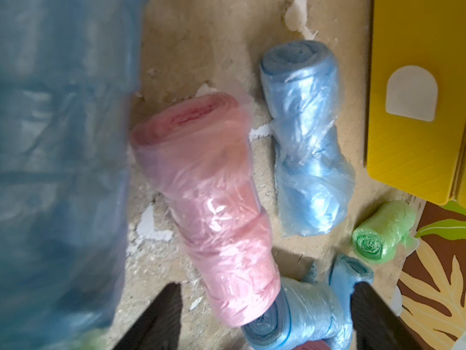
Ignoring sideways offset, the pink roll near <214, 196> is ahead of the fingertips along the approach axis by 2 cm.
To point straight at the blurred blue roll near <33, 107>, the robot's hand shifts in its camera picture up.
The blurred blue roll near <33, 107> has a depth from the camera of 6 cm.
Going by the hand-eye camera, the hand must shift toward the pink roll near <214, 196> up.
